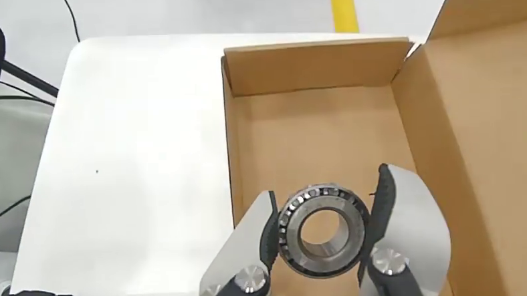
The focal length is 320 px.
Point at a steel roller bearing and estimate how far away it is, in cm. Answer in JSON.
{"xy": [329, 258], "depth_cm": 13.2}
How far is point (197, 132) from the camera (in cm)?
36.7
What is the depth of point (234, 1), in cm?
121.1
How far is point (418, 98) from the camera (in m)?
0.350
